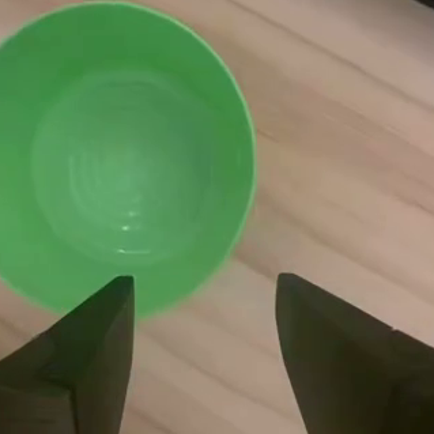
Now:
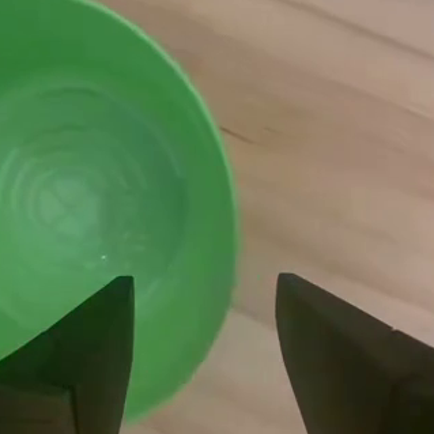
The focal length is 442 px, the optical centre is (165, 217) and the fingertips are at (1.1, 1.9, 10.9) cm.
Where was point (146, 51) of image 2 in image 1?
[212, 64]
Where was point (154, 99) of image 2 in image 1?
[201, 97]
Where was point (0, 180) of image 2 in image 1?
[70, 146]
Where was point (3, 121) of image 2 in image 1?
[80, 102]
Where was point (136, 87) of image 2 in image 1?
[189, 87]
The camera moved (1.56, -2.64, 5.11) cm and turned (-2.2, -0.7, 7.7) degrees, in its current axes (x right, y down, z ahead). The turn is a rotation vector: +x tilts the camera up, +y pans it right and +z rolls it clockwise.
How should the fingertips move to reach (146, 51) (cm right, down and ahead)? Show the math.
Same point in image 1: (212, 64)
Lens distortion: small
Without the rotation = (212, 64) rotated by (2.2, 0.7, -7.7) degrees = (196, 39)
Shift in x = 196 - 146 = 50 px
Pixels from centre = 196 - 165 = 31 px
Depth = (focal length × move right - pixels from centre × move ahead) / shift = (442 × 1.56 - 31 × 5.11) / 50 = (689.52 - 158.41) / 50 = 531.11 / 50 = 10.6 cm
Right of the camera = (x - centre x) × depth / focal length = (146 - 165) × 10.6 / 442 = -0.5 cm
Down from the camera = (y - centre y) × depth / focal length = (51 - 217) × 10.6 / 442 = -4.0 cm
Offset = (right, down, depth) - fingertips = (-0.5, -4.0, 10.6) - (1.1, 1.9, 10.9) = (-1.6, -5.9, -0.3) cm
Between the fingers? no
